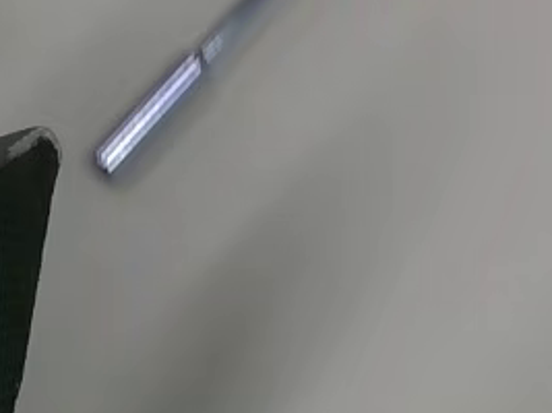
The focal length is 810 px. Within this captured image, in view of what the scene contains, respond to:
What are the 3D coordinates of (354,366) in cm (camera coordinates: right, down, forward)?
(1.8, 3.5, 18.6)

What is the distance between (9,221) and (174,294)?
0.314 ft

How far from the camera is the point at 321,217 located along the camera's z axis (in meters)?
0.190

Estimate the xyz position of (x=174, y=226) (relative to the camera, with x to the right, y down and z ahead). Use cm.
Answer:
(-2.2, 0.4, 18.1)

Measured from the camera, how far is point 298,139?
19.2 cm

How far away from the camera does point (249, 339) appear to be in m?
0.182

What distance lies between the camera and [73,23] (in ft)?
0.589

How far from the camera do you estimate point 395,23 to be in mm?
203

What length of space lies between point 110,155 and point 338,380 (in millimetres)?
71

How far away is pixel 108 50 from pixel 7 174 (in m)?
0.104

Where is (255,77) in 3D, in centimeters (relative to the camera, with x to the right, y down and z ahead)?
(-0.5, -3.1, 19.1)

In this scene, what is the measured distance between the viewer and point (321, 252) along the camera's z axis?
0.189m

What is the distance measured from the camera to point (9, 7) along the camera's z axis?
0.577 feet

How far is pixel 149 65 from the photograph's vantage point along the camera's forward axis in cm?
18.3

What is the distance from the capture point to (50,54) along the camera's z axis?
17.7cm
